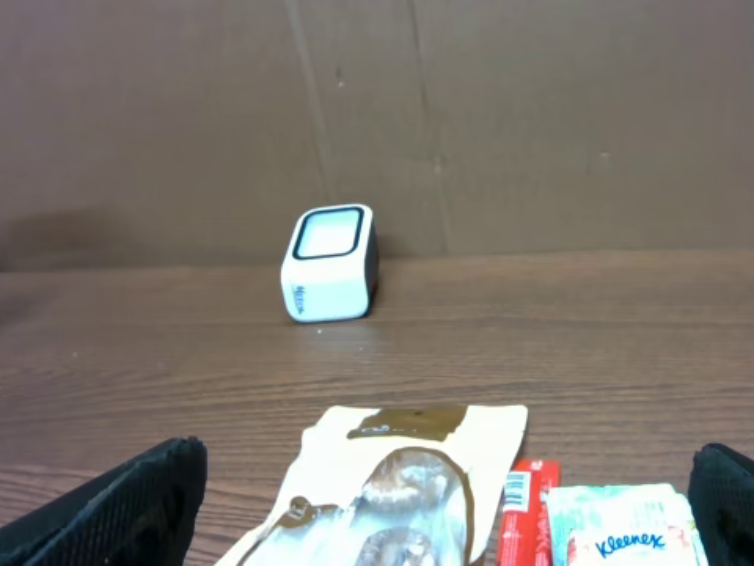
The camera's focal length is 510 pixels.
Measured sideways from the fingers, the position of the barcode located at column 519, row 478 is 4 centimeters to the right.
In the gripper's forward direction, the gap from the tips to the barcode located at column 519, row 478 measures 16 centimeters.
Measured from the fingertips, the red bar wrapper is 21 centimeters away.
